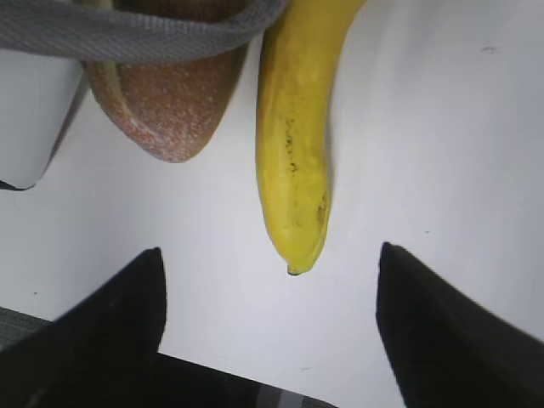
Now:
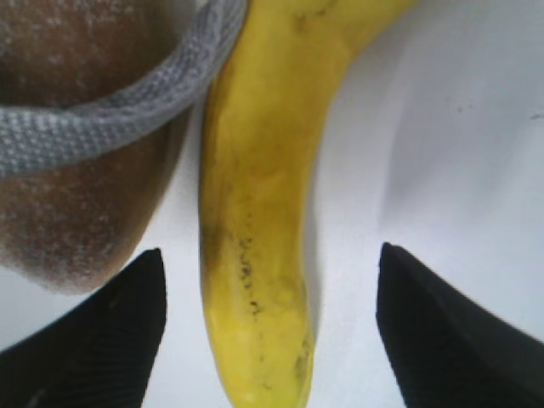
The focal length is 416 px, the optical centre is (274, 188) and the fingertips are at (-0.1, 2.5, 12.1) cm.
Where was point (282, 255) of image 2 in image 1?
[312, 133]
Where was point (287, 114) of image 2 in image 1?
[321, 35]
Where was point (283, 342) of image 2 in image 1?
[310, 194]
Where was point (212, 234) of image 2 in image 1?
[268, 116]
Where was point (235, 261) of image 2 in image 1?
[282, 134]
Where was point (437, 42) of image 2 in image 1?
out of view
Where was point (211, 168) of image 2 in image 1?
[270, 72]
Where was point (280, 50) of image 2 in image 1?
out of view
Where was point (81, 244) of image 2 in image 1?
[197, 114]
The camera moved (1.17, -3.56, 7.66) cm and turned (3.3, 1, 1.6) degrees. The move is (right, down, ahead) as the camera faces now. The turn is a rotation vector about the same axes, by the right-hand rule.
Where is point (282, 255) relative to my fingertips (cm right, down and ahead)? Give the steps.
Same point in image 1: (312, 133)
Lens distortion: small
Corrected for the turn = (312, 133) rotated by (-3.3, -1, -1.6) degrees = (303, 156)
Shift in y = 156 - 255 = -99 px
Pixels from centre = 156 - 188 = -32 px
Depth = (focal length · move down - pixels from centre · move ahead) / shift = (416 · (-3.56) - (-32) · 7.66) / (-99) = (-1480.96 - (-245.12)) / (-99) = -1235.84 / (-99) = 12.5 cm
Right of the camera = (x - centre x) · depth / focal length = (282 - 274) · 12.5 / 416 = 0.2 cm
Down from the camera = (y - centre y) · depth / focal length = (255 - 188) · 12.5 / 416 = 2.0 cm
Offset = (right, down, depth) - fingertips = (0.2, 2.0, 12.5) - (-0.1, 2.5, 12.1) = (0.3, -0.5, 0.4) cm
Between the fingers? maybe
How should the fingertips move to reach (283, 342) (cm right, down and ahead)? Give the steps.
Same point in image 1: (310, 194)
Lens distortion: small
Corrected for the turn = (310, 194) rotated by (-3.3, -1, -1.6) degrees = (303, 217)
Shift in y = 217 - 342 = -125 px
Pixels from centre = 217 - 188 = 29 px
Depth = (focal length · move down - pixels from centre · move ahead) / shift = (416 · (-3.56) - 29 · 7.66) / (-125) = (-1480.96 - 222.14) / (-125) = -1703.1 / (-125) = 13.6 cm
Right of the camera = (x - centre x) · depth / focal length = (283 - 274) · 13.6 / 416 = 0.3 cm
Down from the camera = (y - centre y) · depth / focal length = (342 - 188) · 13.6 / 416 = 5.0 cm
Offset = (right, down, depth) - fingertips = (0.3, 5.0, 13.6) - (-0.1, 2.5, 12.1) = (0.4, 2.5, 1.5) cm
Between the fingers? no
